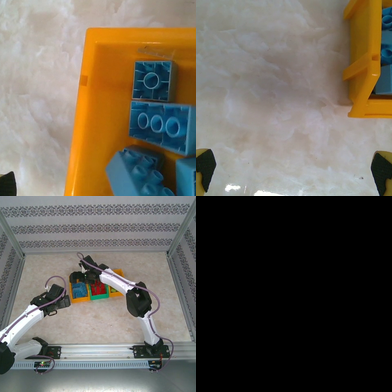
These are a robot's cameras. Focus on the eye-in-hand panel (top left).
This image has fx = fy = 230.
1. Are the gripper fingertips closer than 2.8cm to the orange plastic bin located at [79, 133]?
nope
